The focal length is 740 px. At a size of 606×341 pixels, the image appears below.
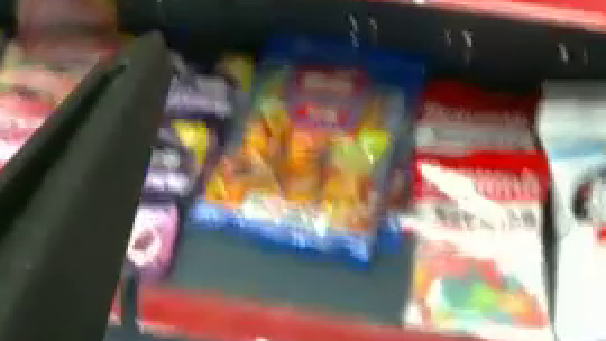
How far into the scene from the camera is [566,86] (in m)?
0.704

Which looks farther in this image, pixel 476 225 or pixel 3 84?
pixel 3 84

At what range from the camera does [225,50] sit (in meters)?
0.799

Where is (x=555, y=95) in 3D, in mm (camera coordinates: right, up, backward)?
(246, 72, -685)

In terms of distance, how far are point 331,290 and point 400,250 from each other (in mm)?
70

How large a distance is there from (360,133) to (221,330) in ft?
0.697

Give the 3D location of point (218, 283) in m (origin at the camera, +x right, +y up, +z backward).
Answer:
(-0.068, -0.095, -0.654)

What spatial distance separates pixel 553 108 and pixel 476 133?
0.076m

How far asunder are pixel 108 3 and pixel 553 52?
475 mm

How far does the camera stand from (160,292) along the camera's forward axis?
661mm

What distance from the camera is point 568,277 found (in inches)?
24.09

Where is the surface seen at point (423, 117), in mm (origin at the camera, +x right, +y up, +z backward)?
(121, 52, -718)

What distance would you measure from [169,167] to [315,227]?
158 millimetres

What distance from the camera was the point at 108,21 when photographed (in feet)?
2.701

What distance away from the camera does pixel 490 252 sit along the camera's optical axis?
62.1 cm

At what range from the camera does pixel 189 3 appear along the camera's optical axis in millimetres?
781

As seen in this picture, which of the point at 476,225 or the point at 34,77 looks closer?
the point at 476,225

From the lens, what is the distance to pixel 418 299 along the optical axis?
0.623 meters

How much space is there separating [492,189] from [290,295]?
19.6 cm

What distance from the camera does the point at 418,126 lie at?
0.711 metres
